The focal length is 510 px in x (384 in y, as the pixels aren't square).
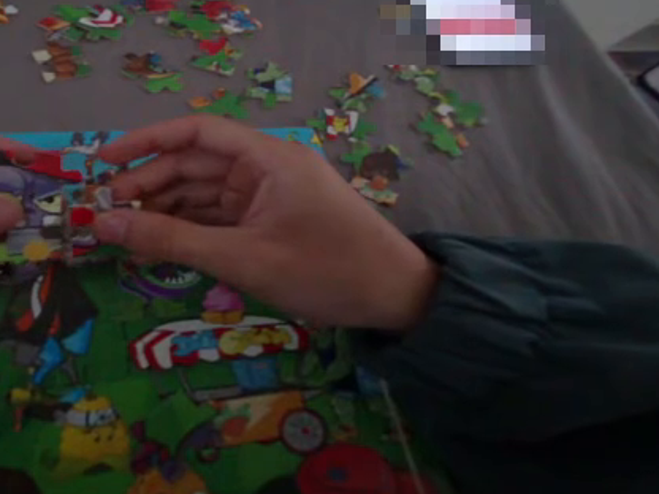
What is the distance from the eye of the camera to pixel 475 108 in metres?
0.35

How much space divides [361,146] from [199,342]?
16.8 cm

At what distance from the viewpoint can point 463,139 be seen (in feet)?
1.12

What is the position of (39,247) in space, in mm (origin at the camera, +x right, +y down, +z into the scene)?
(-103, 5, 175)

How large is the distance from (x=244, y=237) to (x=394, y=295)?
5.3 centimetres

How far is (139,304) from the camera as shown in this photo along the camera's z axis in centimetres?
22.7

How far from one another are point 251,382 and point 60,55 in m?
0.24

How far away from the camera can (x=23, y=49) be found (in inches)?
8.90

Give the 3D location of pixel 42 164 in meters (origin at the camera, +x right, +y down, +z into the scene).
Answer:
(-0.101, -0.035, 0.164)

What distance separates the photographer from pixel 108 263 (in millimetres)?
226

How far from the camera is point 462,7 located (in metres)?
0.38

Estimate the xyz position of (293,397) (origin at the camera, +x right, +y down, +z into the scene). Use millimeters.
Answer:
(-19, 81, 249)

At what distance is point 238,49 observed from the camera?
28.9 cm

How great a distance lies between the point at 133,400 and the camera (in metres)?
0.22

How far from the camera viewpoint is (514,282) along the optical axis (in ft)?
0.67
